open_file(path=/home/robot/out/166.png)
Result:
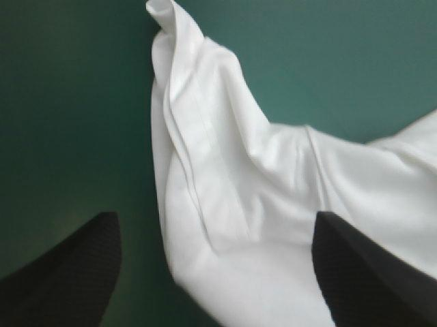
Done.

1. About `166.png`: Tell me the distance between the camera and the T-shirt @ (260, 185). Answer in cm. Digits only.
23.9
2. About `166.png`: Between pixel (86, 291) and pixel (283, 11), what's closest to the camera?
pixel (86, 291)
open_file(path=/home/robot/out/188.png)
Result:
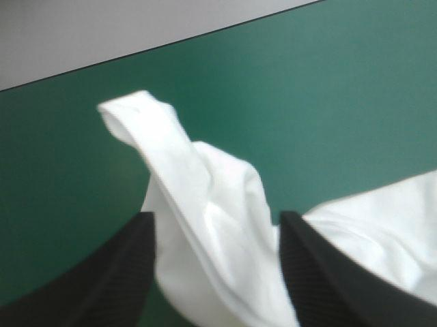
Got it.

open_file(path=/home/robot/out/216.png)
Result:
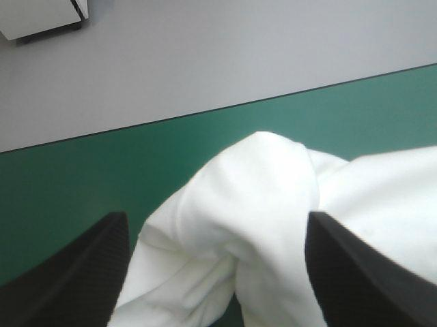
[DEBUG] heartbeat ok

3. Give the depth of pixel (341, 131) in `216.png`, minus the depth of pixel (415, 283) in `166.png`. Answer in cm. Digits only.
21.5
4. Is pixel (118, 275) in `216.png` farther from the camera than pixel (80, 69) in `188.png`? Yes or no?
no
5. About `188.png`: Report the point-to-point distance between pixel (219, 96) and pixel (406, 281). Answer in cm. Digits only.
18.7
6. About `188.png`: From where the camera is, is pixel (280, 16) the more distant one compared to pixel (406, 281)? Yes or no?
yes
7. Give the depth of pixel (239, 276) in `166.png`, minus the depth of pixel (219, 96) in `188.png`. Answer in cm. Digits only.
-5.5
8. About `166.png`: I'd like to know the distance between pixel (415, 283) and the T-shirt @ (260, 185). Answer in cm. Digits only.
16.5
